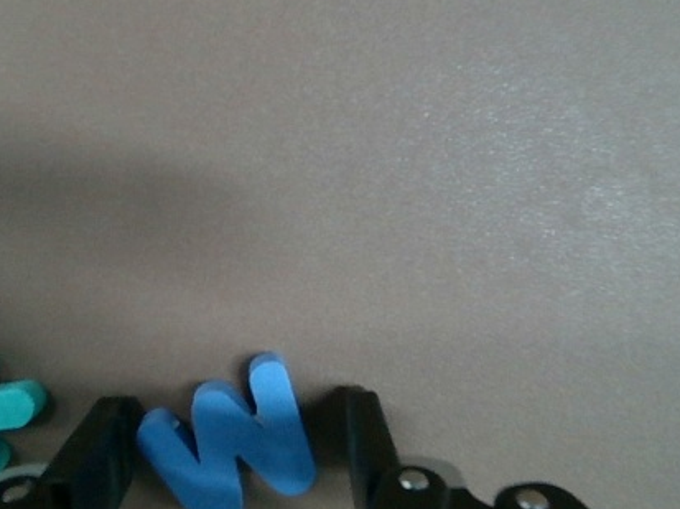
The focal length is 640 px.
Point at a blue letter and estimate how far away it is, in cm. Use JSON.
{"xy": [198, 468], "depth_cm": 14.6}
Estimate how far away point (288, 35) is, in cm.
15.5
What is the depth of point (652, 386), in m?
0.158
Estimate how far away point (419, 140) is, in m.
0.156
